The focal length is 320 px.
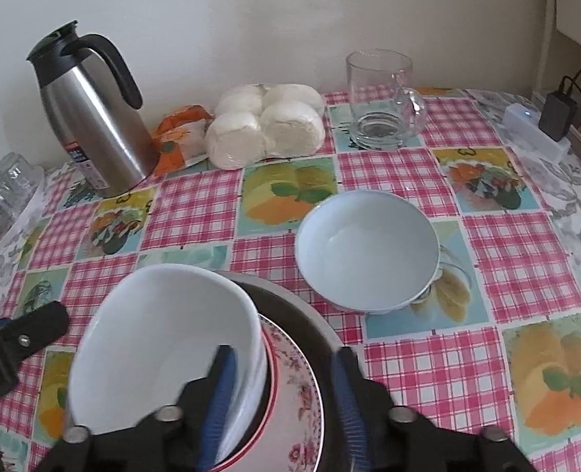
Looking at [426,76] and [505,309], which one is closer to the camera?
[505,309]

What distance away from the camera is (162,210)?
38.9 cm

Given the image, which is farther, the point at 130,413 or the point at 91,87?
the point at 91,87

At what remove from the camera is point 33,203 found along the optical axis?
501 mm

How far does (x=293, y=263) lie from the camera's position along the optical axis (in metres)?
0.307

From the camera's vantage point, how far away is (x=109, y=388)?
5.79 inches

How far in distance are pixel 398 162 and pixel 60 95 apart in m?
0.453

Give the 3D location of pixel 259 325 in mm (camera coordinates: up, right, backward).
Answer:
(-38, -13, -133)

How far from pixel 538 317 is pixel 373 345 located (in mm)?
167

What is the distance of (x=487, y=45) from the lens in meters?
0.433

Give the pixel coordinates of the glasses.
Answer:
[1,195]

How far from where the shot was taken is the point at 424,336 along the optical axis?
23.8 centimetres

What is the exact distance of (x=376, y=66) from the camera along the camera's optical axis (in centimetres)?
35.7

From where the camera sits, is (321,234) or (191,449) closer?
(191,449)

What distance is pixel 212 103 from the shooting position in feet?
1.818

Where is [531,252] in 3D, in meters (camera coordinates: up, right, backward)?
(-0.009, 0.254, -0.264)

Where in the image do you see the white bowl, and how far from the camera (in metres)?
(168, 346), 0.184 metres

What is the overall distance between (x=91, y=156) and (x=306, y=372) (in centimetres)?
40.6

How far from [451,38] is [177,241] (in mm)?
568
